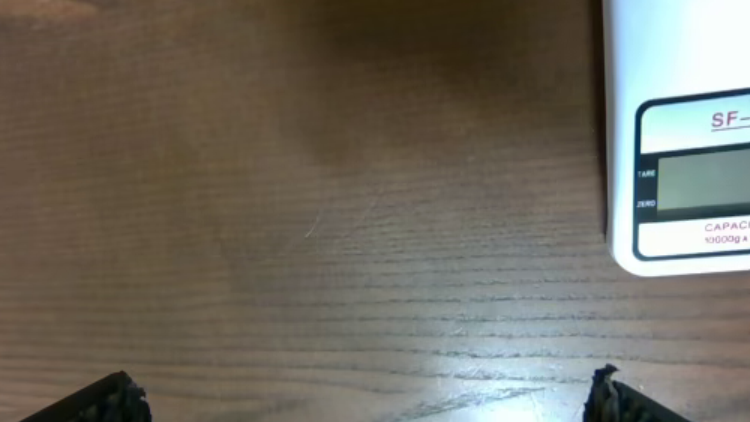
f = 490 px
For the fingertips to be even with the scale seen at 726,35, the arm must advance 3.5 inches.
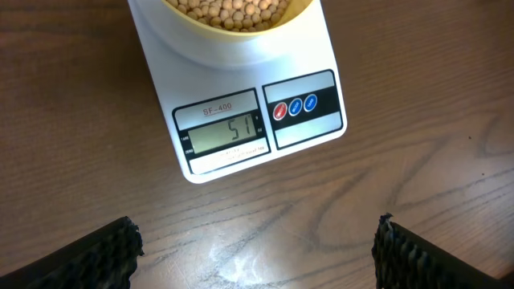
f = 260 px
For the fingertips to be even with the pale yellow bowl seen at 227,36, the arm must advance 3.5 inches.
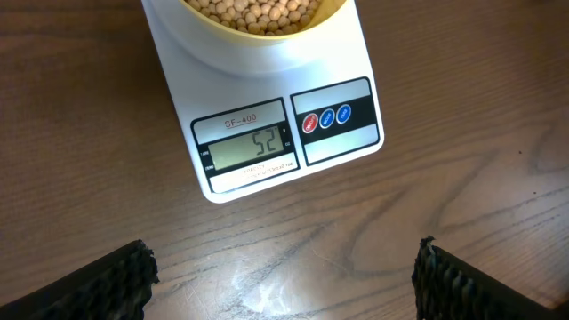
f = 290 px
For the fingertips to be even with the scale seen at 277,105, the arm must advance 5.3 inches.
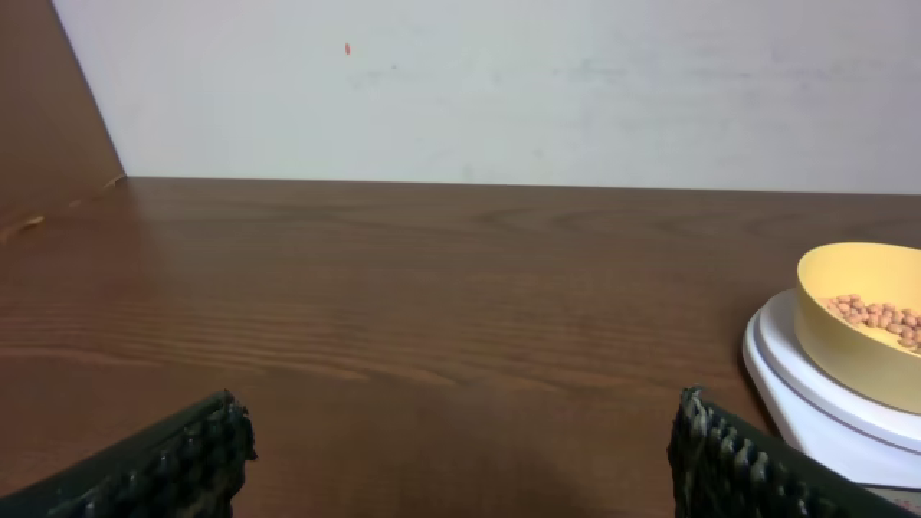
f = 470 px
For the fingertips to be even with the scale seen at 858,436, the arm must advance 4.5 inches.
